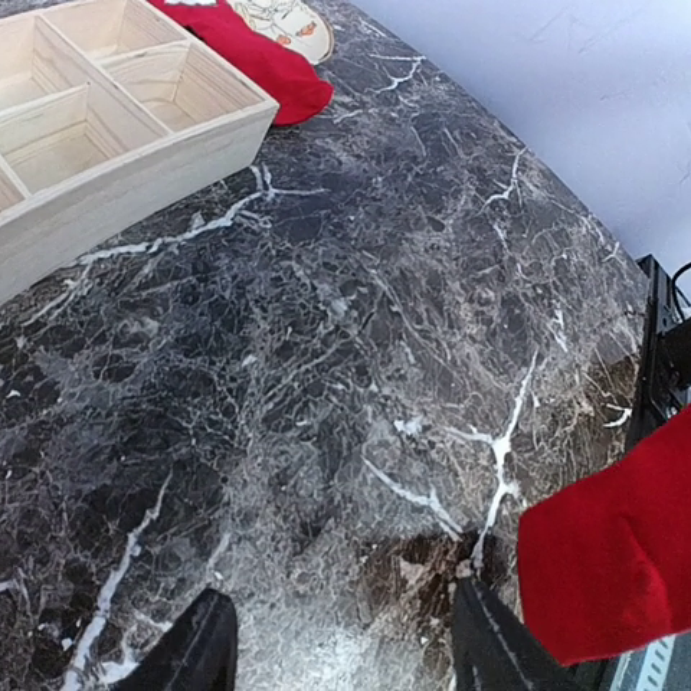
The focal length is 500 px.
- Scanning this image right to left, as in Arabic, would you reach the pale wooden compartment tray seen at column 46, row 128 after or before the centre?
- After.
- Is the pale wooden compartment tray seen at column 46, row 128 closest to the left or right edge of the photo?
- Left.
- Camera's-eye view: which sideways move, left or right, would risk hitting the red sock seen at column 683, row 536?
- Right.
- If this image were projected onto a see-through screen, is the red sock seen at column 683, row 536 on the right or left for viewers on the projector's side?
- Right.
